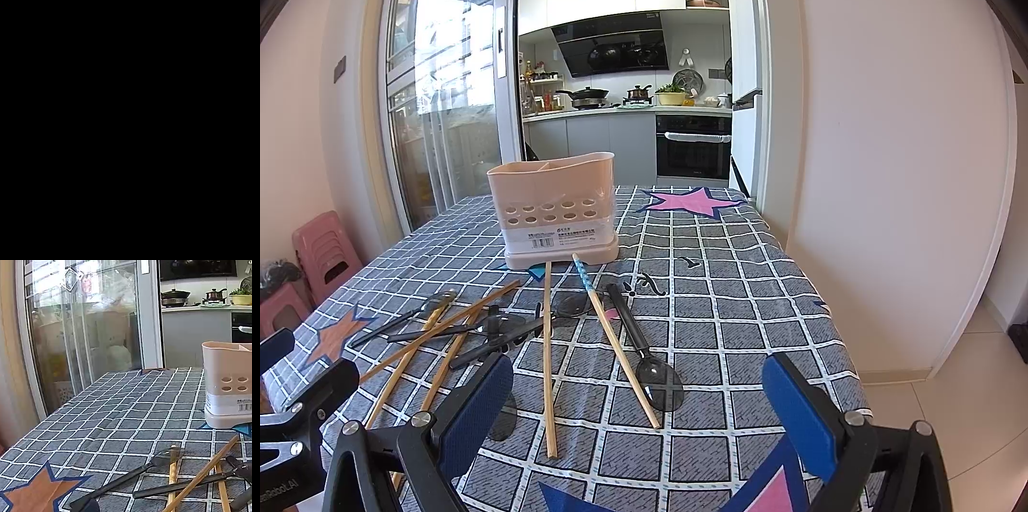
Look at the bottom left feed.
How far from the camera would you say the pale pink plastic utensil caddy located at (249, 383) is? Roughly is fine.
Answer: around 32 cm
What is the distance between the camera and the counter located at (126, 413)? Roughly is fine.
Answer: around 47 cm
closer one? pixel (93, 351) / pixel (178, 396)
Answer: pixel (178, 396)
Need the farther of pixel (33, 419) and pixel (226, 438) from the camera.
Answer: pixel (33, 419)
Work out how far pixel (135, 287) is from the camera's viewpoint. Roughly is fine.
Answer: around 77 cm
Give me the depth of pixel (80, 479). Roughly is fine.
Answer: around 30 cm
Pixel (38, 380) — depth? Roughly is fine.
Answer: around 115 cm
